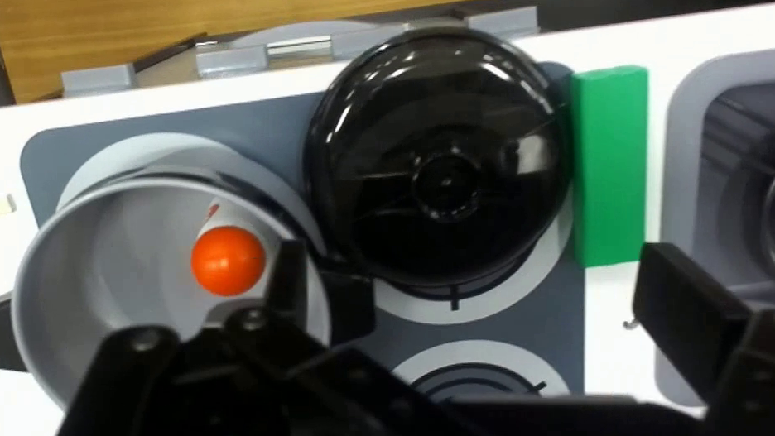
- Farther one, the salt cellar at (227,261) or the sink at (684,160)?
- The sink.
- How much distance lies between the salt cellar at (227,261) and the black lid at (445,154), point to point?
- About 10.3cm.
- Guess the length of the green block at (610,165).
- About 9.2cm.
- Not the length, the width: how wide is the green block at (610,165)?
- About 3.1cm.
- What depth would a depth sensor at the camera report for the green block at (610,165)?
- About 26.8cm.
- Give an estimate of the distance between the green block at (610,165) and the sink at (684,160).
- About 4.3cm.
